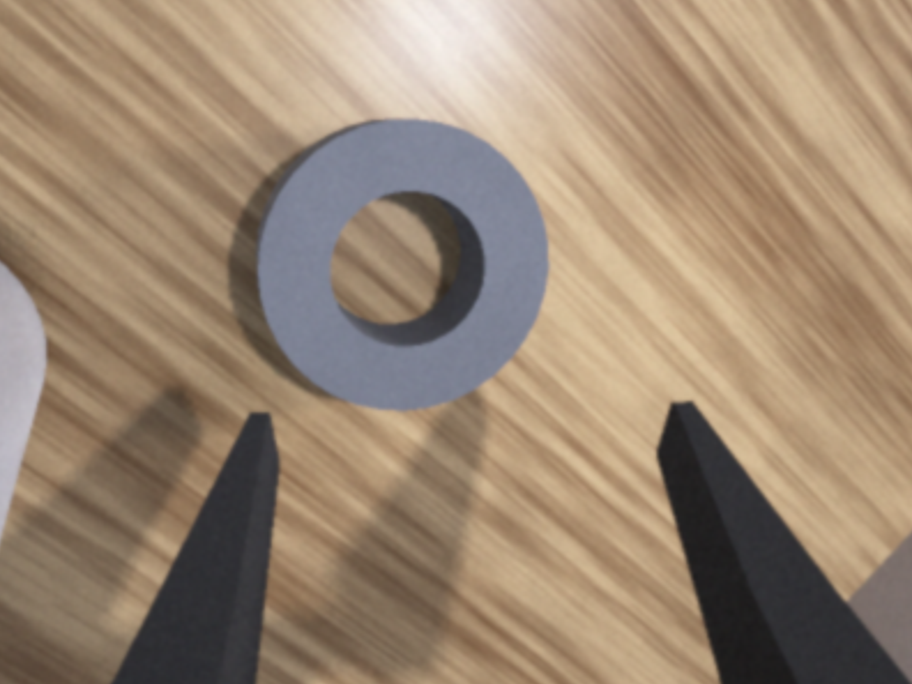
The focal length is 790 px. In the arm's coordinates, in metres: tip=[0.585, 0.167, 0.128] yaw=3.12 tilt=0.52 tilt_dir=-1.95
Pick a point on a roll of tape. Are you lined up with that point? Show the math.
Roll of tape: at (459, 318)
Spot straight below the gripper: (421, 366)
Offset right in the picture ≈ 0.009 m
Offset up in the picture ≈ 0.009 m
Picture right, in the arm's axes = (cos(yaw), sin(yaw)) = (cos(3.12), sin(3.12)) = (-1.000, 0.022)
Picture up, in the arm's axes = (-sin(yaw), cos(yaw)) = (-0.022, -1.000)
Move = offset right * picture right + offset up * picture up = 0.009 * (-1.000, 0.022) + 0.009 * (-0.022, -1.000) = (-0.009, -0.009) m
Goal = tip + move = (0.585, 0.167) + (-0.009, -0.009) = (0.576, 0.158) m
Length of the move = sqrt((-0.009)^2 + (-0.009)^2) = 0.013 m
Lined up (within 0.02 m)? 0.013 < 0.02, so yes
